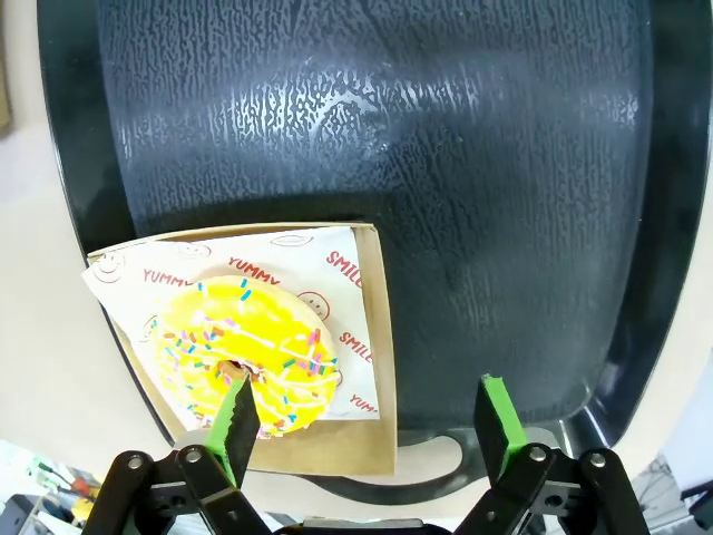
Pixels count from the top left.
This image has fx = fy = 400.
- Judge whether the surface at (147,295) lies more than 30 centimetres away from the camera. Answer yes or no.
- no
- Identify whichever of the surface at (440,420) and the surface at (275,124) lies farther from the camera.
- the surface at (440,420)
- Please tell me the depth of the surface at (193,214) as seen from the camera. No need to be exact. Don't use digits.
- eighteen centimetres
